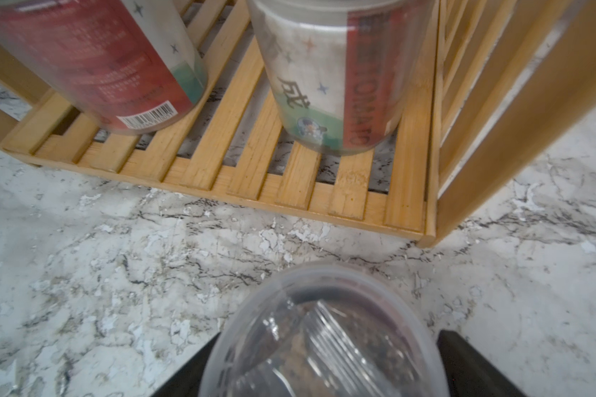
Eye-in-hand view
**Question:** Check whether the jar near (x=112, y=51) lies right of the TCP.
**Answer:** no

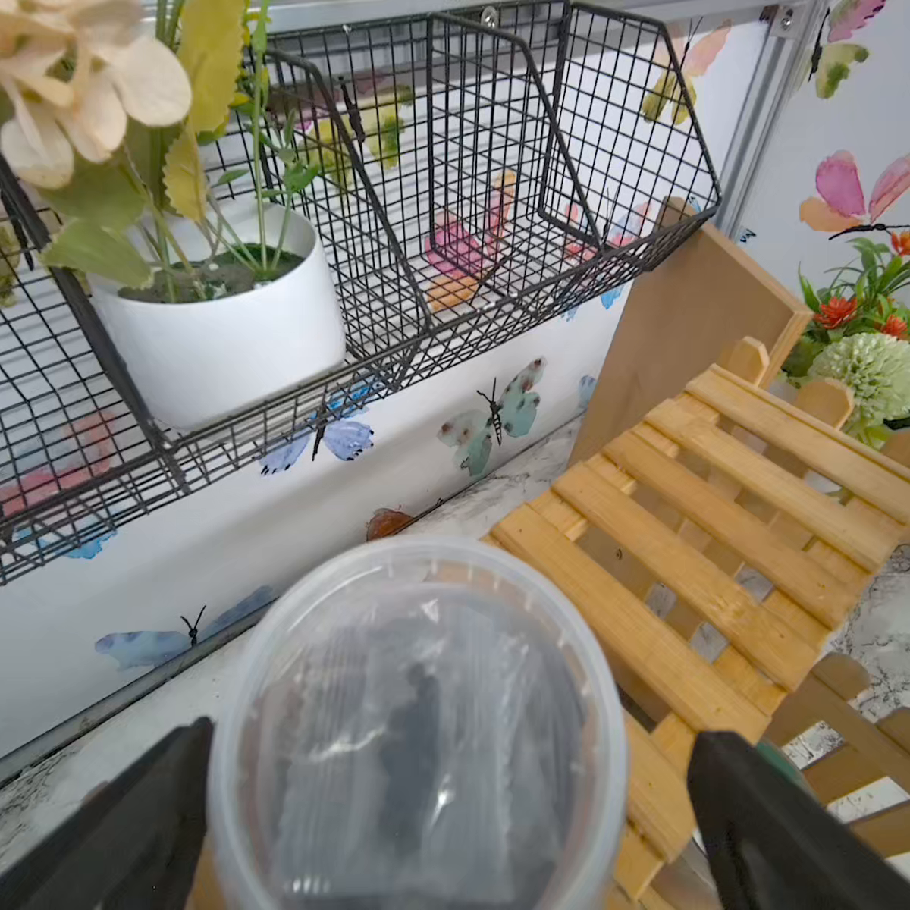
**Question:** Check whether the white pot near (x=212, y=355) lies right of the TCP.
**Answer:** no

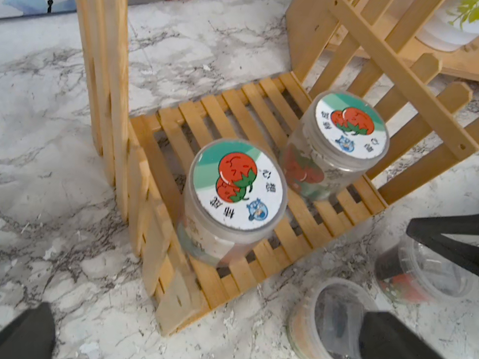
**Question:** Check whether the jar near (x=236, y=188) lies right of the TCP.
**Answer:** yes

